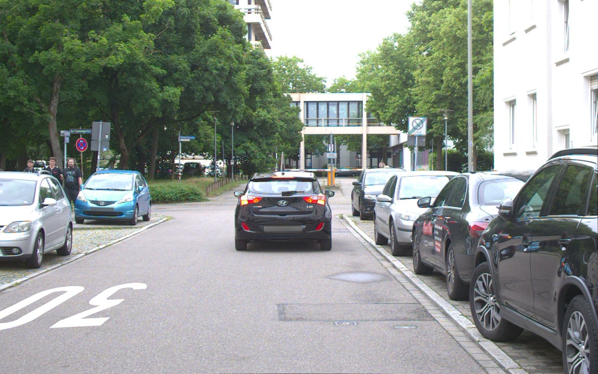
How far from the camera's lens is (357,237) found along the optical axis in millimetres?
22989

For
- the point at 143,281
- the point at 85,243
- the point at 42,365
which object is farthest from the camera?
the point at 85,243

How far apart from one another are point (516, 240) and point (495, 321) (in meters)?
1.24

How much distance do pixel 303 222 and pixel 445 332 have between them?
30.0 feet

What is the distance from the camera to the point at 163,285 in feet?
46.2

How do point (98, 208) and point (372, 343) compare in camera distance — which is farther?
point (98, 208)

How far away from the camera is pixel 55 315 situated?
38.0 feet

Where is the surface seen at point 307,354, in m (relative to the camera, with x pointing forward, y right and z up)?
(8.81, 0.09, -1.40)

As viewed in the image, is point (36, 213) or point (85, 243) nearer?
point (36, 213)

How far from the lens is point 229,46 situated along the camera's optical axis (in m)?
52.7

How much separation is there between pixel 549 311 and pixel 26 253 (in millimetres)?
11539

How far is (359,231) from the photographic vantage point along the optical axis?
25.3 meters

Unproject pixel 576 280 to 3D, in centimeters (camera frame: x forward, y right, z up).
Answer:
(626, 164, -57)

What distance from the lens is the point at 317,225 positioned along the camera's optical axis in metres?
18.8

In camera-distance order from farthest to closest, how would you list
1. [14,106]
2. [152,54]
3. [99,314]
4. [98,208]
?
[14,106] → [152,54] → [98,208] → [99,314]

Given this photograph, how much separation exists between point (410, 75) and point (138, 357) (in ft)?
212

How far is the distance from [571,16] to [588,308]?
1931cm

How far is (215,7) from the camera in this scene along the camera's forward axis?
2188 inches

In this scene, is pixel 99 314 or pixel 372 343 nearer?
pixel 372 343

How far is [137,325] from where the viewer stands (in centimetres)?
1042

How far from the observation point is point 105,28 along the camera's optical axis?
170 ft

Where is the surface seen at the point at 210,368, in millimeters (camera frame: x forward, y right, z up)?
(8141, -658, -1407)

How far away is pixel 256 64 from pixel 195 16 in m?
6.74
